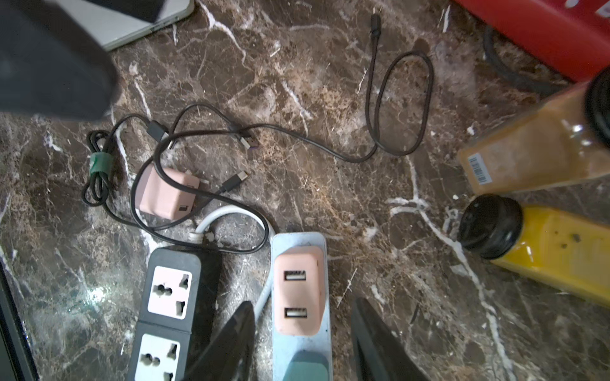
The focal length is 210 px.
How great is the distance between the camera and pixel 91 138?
0.721 ft

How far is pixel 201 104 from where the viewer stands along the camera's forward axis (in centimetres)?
22.2

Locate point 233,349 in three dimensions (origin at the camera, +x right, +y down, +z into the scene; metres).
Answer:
(-0.022, 0.047, 0.067)

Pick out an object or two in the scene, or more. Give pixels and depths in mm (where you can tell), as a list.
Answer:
- loose pink adapter (167,194): 188 mm
- light blue power strip (298,241)

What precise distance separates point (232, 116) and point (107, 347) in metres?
0.24

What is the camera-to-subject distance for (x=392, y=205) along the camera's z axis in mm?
187

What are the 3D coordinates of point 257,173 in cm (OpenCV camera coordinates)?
(-4.5, -1.4, 20.7)

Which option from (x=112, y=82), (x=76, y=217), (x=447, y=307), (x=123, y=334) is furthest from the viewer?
(x=76, y=217)

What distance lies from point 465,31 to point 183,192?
11.55 inches

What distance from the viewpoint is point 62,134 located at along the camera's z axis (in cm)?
24.4

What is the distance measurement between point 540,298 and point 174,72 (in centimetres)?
38.6

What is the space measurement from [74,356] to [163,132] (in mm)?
223

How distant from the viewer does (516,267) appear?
146mm

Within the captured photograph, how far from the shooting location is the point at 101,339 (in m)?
0.21

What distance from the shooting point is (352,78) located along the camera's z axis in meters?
0.21

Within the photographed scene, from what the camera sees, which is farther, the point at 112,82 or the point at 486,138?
the point at 486,138

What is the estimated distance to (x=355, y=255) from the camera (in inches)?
7.32

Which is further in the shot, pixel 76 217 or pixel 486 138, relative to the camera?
pixel 76 217
